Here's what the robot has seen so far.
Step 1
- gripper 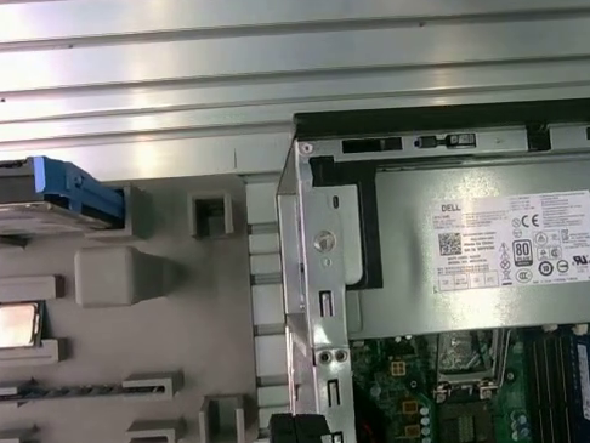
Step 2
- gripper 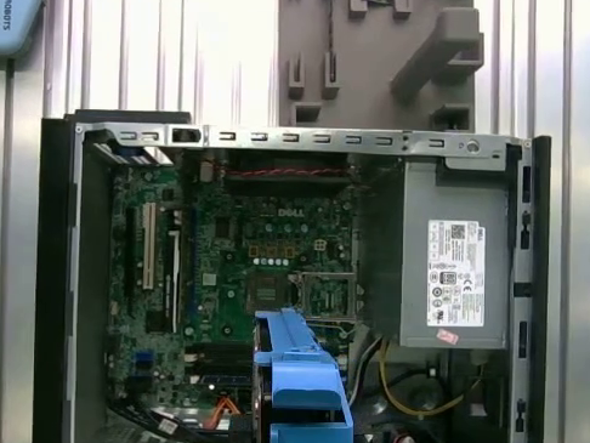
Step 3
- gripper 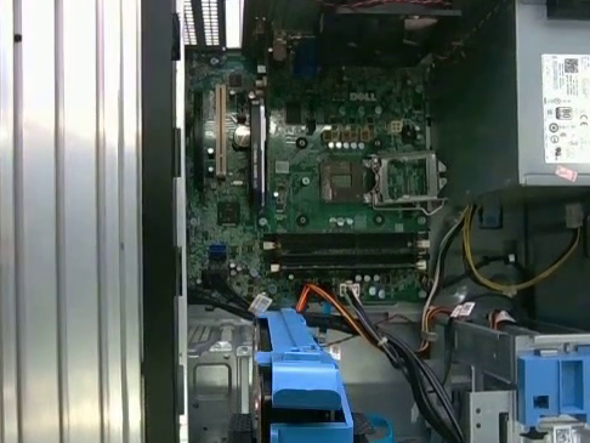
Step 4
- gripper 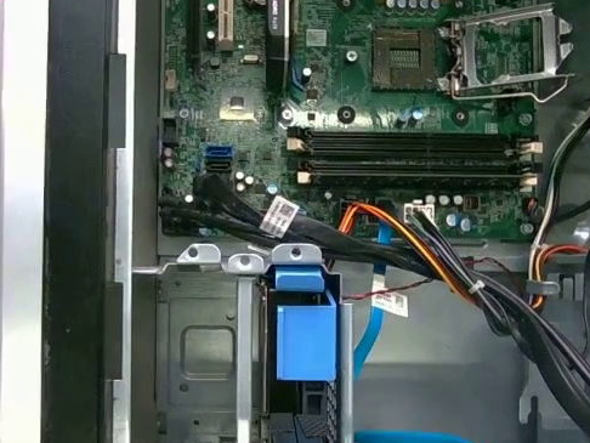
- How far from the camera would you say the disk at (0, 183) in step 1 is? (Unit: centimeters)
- Approximately 21.5 centimeters.
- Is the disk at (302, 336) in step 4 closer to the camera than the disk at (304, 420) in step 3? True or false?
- False.
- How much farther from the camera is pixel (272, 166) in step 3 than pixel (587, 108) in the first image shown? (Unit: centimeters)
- 24.4 centimeters.
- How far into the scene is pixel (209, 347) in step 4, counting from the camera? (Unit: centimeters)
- Approximately 31.5 centimeters.
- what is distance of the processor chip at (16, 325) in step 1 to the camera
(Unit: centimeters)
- Approximately 33.9 centimeters.
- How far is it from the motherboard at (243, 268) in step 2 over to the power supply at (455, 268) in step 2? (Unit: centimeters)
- Approximately 21.2 centimeters.
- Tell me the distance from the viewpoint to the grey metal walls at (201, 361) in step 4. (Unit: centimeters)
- Approximately 31.3 centimeters.
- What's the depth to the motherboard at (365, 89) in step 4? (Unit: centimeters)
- Approximately 32.3 centimeters.
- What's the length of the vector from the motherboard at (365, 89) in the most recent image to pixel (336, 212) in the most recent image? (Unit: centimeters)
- Approximately 8.3 centimeters.
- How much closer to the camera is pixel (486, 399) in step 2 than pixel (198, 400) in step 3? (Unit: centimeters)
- 10.0 centimeters.
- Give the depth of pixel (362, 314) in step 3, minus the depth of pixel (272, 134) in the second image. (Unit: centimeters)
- 8.2 centimeters.
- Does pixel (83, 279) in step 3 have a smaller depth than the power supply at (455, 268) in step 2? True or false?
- False.
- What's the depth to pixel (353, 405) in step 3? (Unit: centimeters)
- Approximately 48.0 centimeters.
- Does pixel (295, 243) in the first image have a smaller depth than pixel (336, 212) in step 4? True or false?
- False.
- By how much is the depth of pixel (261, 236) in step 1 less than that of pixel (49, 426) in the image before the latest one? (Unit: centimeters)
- 6.3 centimeters.
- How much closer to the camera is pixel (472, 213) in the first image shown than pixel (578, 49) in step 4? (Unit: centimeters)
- 7.1 centimeters.
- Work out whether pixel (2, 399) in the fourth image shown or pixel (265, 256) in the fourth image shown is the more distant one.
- Pixel (2, 399) in the fourth image shown.
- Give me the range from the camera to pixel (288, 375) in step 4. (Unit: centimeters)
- Approximately 16.3 centimeters.
